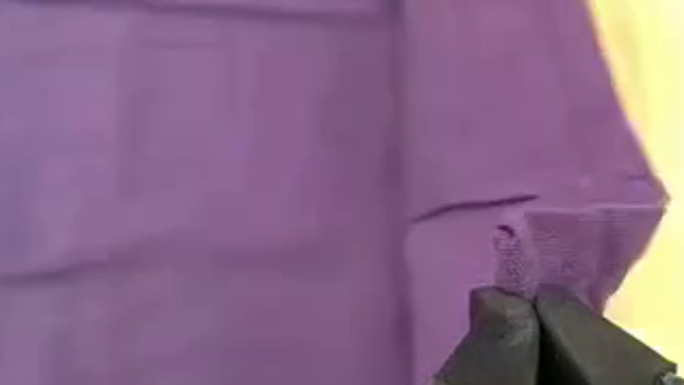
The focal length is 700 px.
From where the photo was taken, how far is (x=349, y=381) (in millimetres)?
219

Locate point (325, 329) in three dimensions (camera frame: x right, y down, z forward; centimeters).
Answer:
(-0.4, 4.4, 22.6)

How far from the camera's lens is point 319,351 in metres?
0.223

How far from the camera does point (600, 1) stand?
11.98 inches

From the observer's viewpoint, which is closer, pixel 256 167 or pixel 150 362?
pixel 150 362

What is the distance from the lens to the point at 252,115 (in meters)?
0.260

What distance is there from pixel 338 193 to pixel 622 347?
0.576 ft

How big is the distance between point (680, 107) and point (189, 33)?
200mm

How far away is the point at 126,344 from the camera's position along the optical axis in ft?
0.717

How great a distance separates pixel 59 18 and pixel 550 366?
9.45 inches

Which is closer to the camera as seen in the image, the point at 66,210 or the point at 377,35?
the point at 66,210

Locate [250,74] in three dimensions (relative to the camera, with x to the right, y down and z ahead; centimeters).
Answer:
(-3.2, -4.3, 26.7)

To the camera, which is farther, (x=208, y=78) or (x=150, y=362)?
(x=208, y=78)

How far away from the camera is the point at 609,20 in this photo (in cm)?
30.0

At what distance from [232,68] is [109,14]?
0.048m

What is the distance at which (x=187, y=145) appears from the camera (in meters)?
0.251

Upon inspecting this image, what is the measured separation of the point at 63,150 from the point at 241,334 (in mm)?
85

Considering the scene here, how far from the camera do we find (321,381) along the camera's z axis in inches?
8.61

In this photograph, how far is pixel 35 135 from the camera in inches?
9.71

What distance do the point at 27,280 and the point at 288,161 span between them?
0.088 metres

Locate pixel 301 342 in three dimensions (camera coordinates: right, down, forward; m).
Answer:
(-0.012, 0.047, 0.224)
